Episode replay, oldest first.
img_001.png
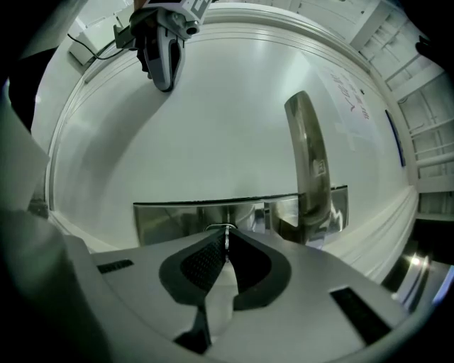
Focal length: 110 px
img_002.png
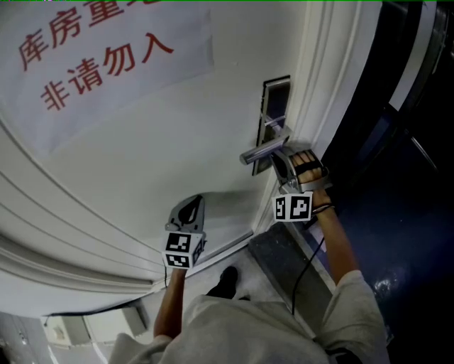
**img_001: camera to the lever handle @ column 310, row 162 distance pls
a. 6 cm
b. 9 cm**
a

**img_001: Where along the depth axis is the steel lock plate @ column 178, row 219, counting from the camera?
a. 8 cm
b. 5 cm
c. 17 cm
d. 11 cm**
d

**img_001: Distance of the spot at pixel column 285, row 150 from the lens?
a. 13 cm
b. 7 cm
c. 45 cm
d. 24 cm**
a

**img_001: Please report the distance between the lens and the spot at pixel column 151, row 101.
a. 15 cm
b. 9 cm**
a

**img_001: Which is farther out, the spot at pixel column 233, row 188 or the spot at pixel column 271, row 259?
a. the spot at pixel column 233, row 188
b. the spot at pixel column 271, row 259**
a

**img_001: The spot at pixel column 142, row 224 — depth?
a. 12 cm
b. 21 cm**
a

